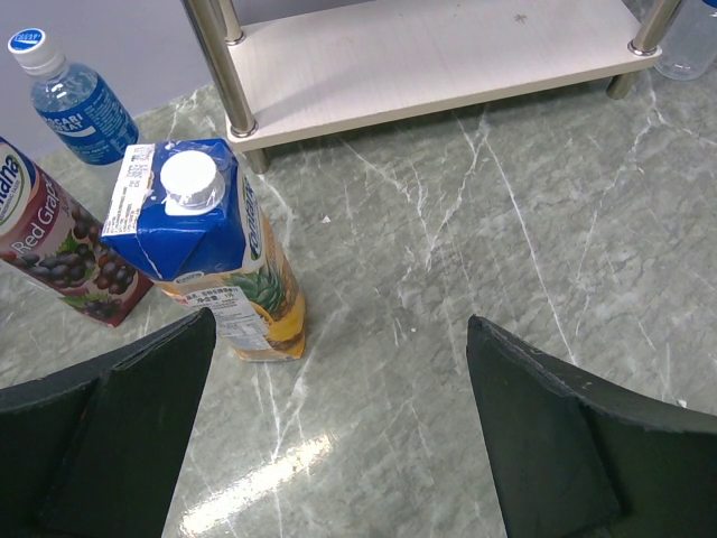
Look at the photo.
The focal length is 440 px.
Q: Someone directly in front of the camera, looking back at it, wants to face the pineapple carton near (187, 223). Should they turn left or right?
A: right
Q: If the image were rotated by two quarter turns, would the pineapple carton near (187, 223) sit on the left or right?
A: right
